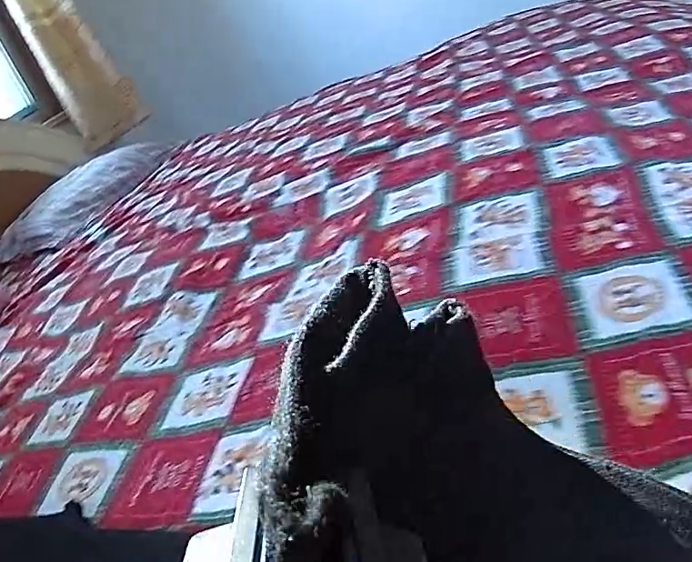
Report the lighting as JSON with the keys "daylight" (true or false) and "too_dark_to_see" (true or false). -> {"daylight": true, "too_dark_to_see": false}
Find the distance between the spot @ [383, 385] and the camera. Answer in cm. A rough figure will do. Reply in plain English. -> Roughly 13 cm.
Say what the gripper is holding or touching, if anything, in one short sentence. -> The gripper is holding a piece of black fabric.
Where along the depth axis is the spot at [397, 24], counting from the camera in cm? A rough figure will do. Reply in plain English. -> The camera is 222 cm from the spot at [397, 24].
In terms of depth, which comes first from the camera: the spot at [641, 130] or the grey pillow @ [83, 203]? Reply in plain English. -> The spot at [641, 130] is closer.
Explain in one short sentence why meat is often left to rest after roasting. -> Resting helps the meat hold on to its juices when it is cut.
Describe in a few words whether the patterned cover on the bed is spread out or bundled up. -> Spread out over the bed
